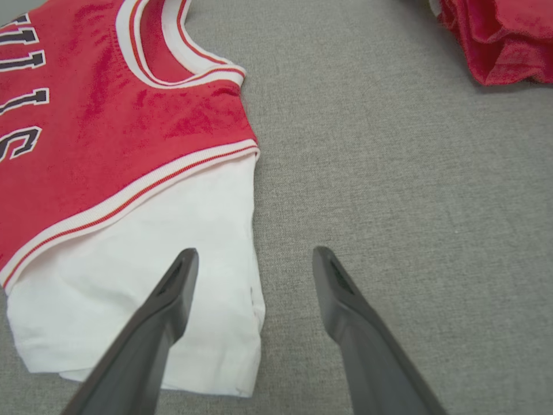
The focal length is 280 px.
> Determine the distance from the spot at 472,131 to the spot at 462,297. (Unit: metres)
My estimate is 0.101 m.
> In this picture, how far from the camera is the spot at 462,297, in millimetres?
132 mm from the camera.
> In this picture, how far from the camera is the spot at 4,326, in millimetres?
The camera is 133 mm from the spot at 4,326.
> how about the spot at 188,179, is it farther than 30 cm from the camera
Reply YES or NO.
NO
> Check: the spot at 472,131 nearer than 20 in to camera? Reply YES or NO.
YES
